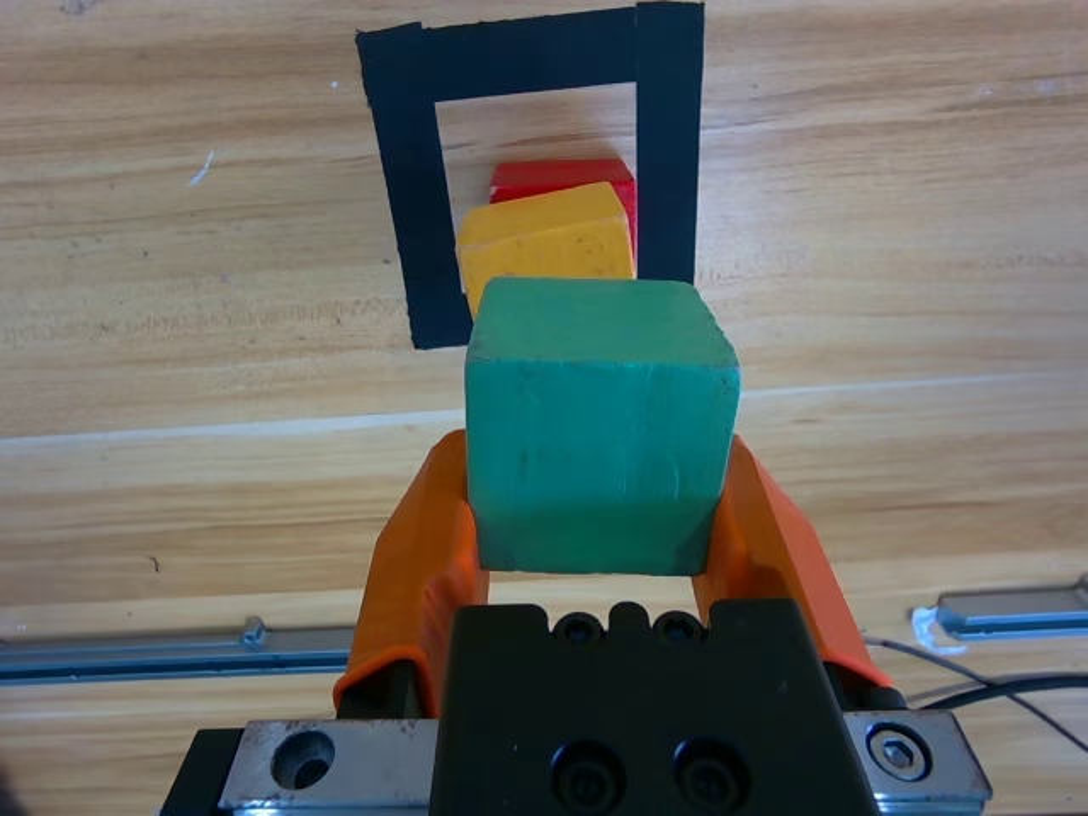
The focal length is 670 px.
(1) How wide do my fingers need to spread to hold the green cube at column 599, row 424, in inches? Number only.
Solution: 1.6
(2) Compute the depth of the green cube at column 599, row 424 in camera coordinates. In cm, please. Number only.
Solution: 10.0
